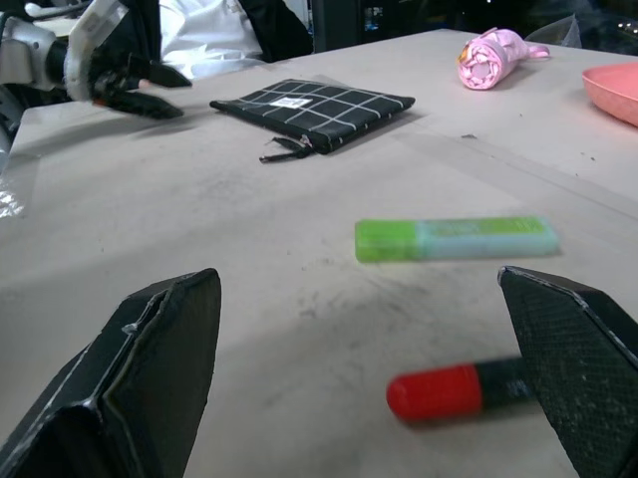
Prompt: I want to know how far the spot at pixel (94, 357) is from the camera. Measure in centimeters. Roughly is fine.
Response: 6 cm

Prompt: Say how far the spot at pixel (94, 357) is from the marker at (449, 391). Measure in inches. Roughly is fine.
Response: 5 in

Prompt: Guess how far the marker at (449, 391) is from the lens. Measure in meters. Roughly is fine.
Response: 0.14 m

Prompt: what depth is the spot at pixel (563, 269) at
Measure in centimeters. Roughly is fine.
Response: 21 cm

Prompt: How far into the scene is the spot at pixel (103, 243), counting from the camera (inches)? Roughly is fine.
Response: 10 in

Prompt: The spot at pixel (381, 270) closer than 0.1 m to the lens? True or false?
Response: False

